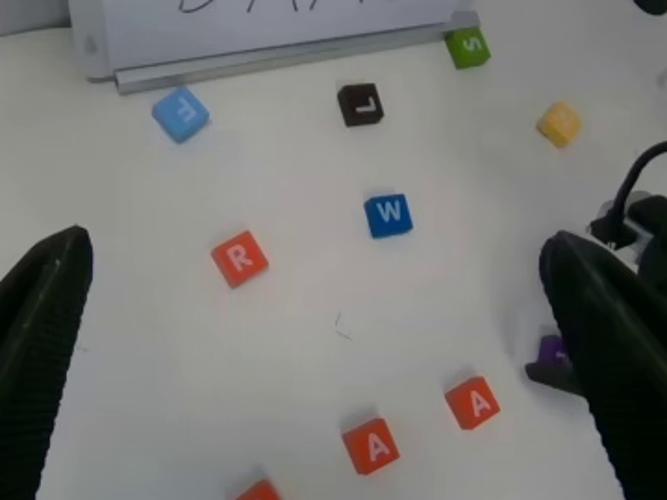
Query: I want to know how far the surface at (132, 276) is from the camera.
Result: 0.401 m
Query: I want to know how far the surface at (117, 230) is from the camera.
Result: 0.406 m
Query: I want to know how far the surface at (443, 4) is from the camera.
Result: 0.530 m
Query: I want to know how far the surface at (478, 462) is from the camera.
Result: 0.461 m
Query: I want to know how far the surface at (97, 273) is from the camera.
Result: 0.392 m
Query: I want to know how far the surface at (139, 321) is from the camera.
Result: 0.394 m
